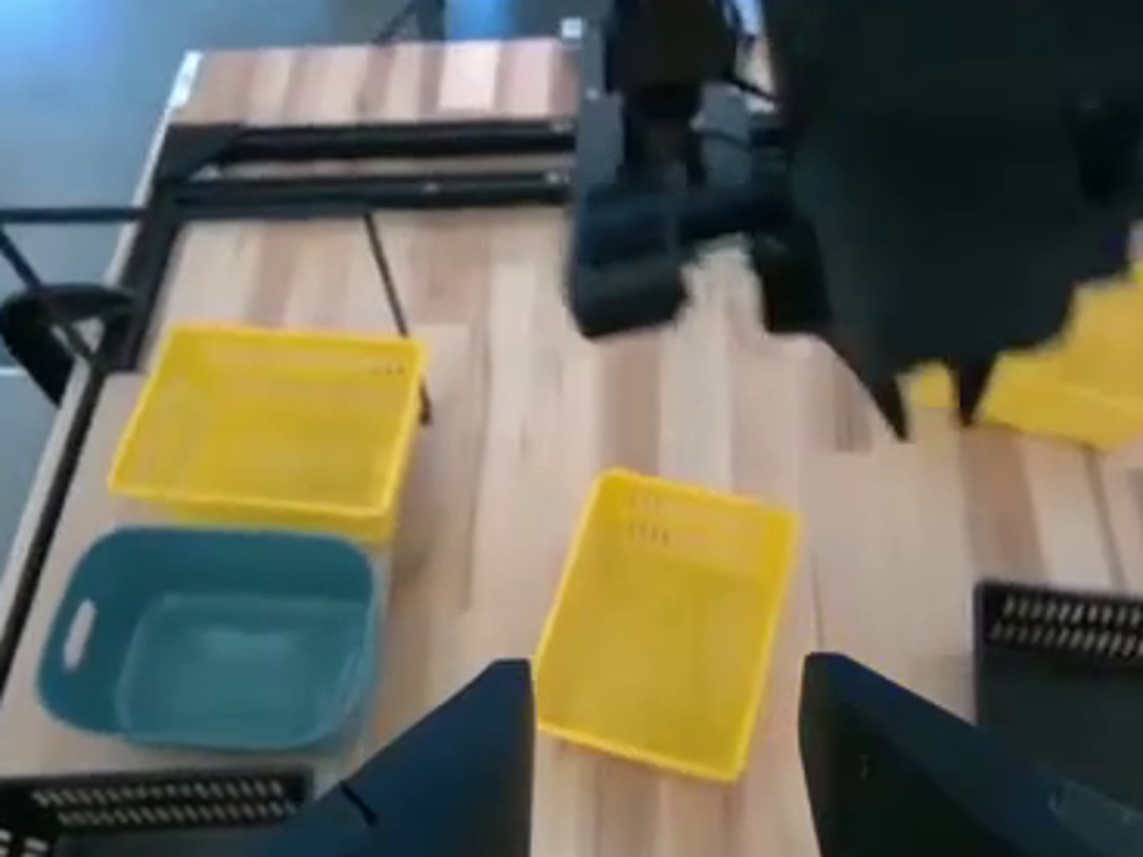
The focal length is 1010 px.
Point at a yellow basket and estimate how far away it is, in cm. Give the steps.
Position in the image: (675, 579)
Opposite edges: (628, 755), (698, 487)
Span in pixels = sqrt((698 - 628)^2 + (755 - 487)^2) = 277 px
True span: about 15.3 cm
Distance from the camera = focal length * true span / span in pixels = 1010 * 15.3 / 277 = 55.8 cm
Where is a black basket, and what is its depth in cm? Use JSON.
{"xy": [1138, 690], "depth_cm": 54.5}
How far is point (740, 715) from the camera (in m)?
0.546
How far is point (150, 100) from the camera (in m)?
2.193
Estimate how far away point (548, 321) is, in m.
0.698
